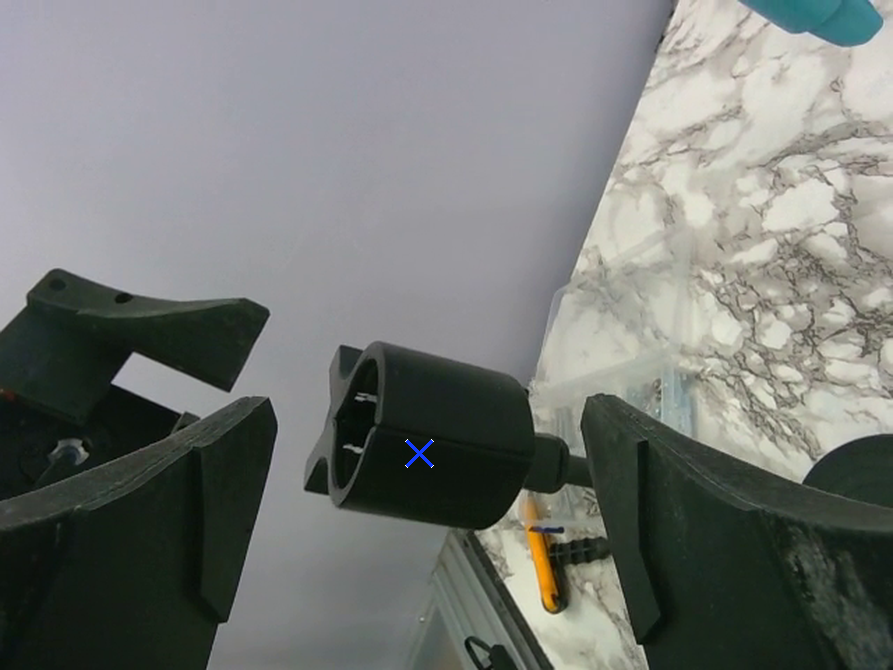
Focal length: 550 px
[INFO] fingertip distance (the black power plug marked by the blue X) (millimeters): 16
